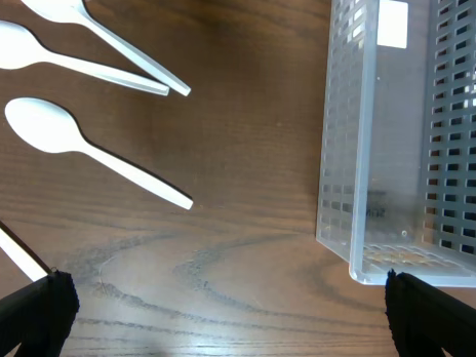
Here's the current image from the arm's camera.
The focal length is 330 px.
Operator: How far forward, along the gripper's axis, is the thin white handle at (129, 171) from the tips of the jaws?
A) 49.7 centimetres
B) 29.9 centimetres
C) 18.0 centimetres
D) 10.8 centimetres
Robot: C) 18.0 centimetres
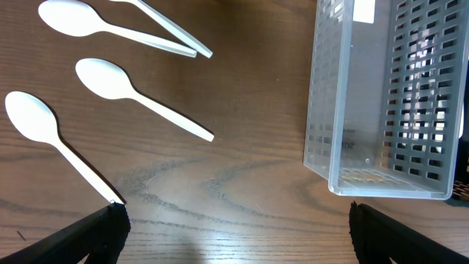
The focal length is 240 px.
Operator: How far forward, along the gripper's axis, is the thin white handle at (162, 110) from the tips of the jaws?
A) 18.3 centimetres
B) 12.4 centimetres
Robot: A) 18.3 centimetres
